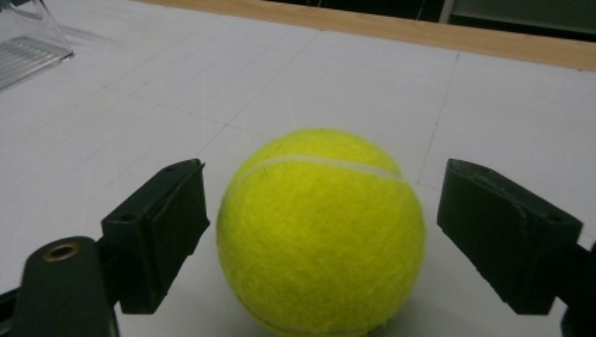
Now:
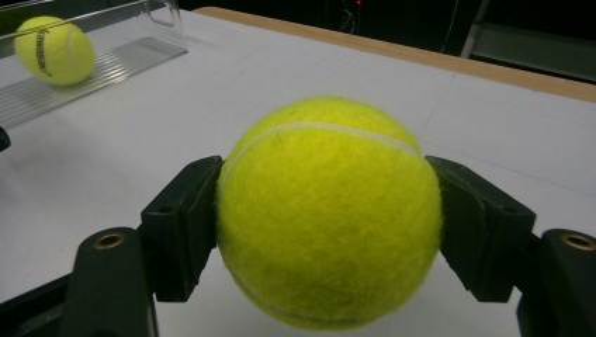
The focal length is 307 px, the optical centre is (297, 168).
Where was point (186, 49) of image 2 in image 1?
[71, 51]
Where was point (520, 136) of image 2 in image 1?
[584, 157]
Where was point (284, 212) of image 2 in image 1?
moved
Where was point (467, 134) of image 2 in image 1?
[497, 161]
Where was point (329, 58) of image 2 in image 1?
[277, 45]
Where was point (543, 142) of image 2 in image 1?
out of view
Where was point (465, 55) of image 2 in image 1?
[445, 17]
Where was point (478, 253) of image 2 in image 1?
on the gripper
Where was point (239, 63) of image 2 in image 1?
[145, 67]
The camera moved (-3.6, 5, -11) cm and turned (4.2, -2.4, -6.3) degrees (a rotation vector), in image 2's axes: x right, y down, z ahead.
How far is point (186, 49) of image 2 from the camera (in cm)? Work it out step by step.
In image 1: (71, 51)
Lens distortion: small
Without the rotation = (71, 51) rotated by (-4.2, 2.4, 6.3) degrees = (108, 57)
Parallax in x = 108 - 186 = -78 px
Pixels from centre = 108 - 297 = -189 px
Depth = (focal length · move right - pixels from centre · move ahead) / parallax = (307 · (-3.6) - (-189) · (-11)) / (-78) = (-1105.2 - 2079) / (-78) = -3184.2 / (-78) = 40.8 cm
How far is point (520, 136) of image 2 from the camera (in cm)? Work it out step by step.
In image 1: (584, 157)
Lens distortion: small
Without the rotation = (584, 157) rotated by (-4.2, 2.4, 6.3) degrees = (608, 213)
Parallax in x = 608 - 520 = 88 px
Pixels from centre = 608 - 297 = 311 px
Depth = (focal length · move right - pixels from centre · move ahead) / parallax = (307 · (-3.6) - 311 · (-11)) / 88 = (-1105.2 - (-3421)) / 88 = 2315.8 / 88 = 26.3 cm
